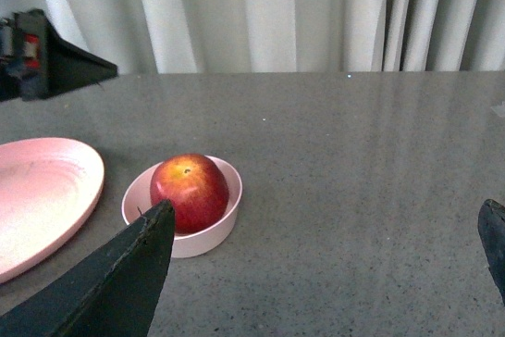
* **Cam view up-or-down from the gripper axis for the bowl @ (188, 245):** down
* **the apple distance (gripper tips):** 27.4 cm
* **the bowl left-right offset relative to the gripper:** 11.0 cm left
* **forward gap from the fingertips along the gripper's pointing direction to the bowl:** 16.7 cm
